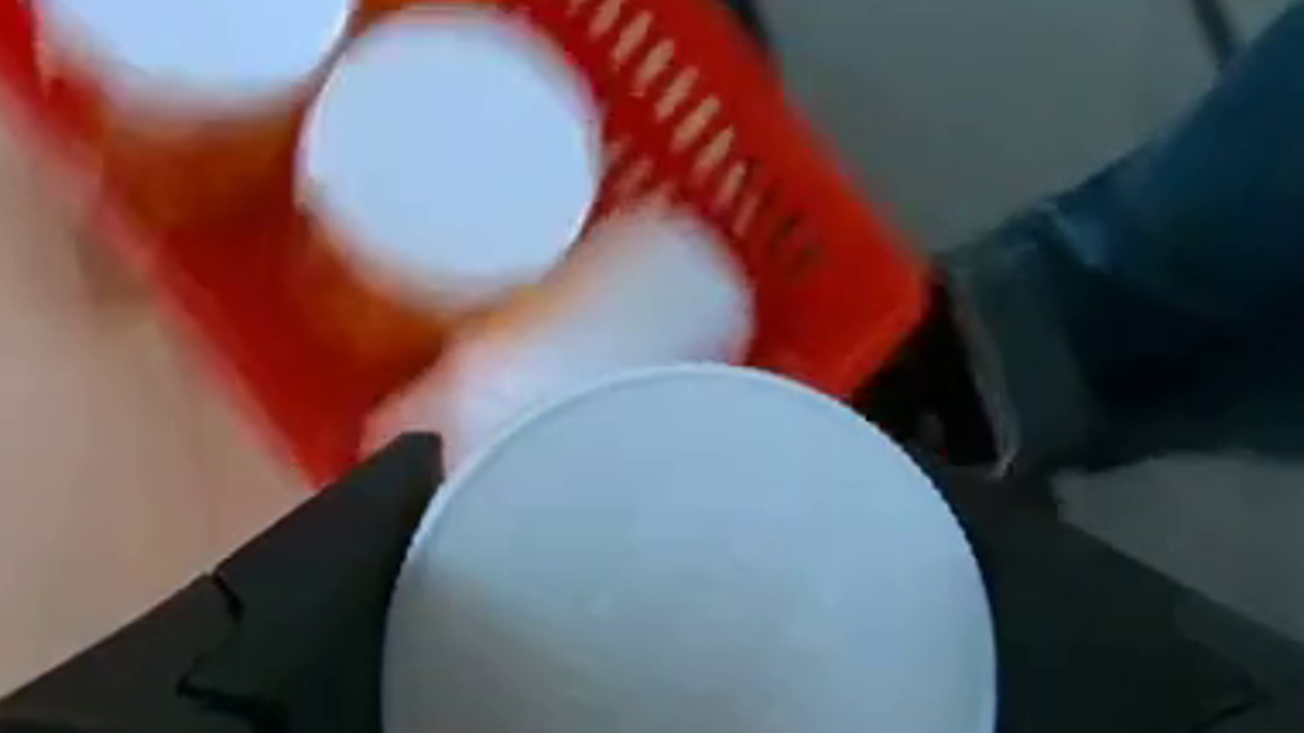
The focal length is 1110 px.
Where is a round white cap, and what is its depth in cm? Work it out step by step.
Position in the image: (689, 673)
Opposite edges: (388, 640), (990, 640)
Apparent size = 990 - 388 = 602 px
True size ≈ 4.4 cm
Distance = focal length * true size / apparent size = 1110 * 4.4 / 602 = 8.1 cm
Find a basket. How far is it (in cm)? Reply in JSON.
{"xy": [713, 145], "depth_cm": 21.0}
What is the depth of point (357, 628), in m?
0.076
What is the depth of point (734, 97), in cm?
20.7
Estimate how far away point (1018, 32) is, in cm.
160.5
